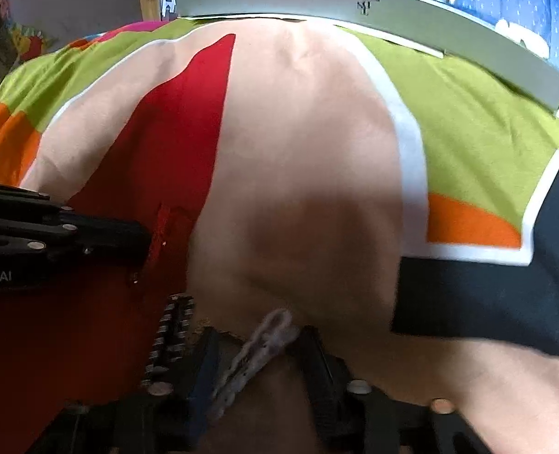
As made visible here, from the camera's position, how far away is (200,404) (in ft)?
0.234

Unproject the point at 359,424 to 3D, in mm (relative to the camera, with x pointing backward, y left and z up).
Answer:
(-61, -23, -53)

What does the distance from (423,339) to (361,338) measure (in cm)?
2.4

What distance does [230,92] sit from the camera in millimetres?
155

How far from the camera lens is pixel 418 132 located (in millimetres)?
118

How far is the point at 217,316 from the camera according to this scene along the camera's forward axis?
0.113 metres

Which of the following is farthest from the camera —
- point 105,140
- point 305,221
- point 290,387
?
point 105,140

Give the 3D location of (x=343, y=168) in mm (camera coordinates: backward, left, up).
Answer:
(-125, -29, 27)

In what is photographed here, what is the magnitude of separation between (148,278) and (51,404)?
0.264 ft

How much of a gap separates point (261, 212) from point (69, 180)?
4.93 inches

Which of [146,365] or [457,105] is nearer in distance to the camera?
[146,365]

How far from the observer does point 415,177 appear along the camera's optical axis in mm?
112

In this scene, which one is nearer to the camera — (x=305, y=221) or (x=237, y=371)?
(x=237, y=371)

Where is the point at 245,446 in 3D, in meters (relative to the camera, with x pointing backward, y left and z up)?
(-0.079, 0.011, -0.078)

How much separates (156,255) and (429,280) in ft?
0.391

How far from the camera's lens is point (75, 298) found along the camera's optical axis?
107 mm

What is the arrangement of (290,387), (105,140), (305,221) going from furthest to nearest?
1. (105,140)
2. (305,221)
3. (290,387)

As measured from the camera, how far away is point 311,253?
0.115 m

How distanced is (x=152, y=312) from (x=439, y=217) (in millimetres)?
131

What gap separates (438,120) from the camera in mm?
121

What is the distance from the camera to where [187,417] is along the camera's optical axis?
0.207 ft

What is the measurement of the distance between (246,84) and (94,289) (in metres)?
0.142

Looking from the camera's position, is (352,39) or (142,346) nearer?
(142,346)
